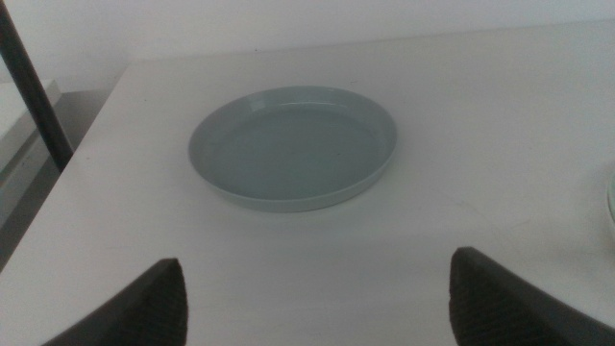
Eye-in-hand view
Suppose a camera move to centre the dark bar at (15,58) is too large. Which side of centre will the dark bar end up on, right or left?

right

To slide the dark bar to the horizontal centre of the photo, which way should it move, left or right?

right

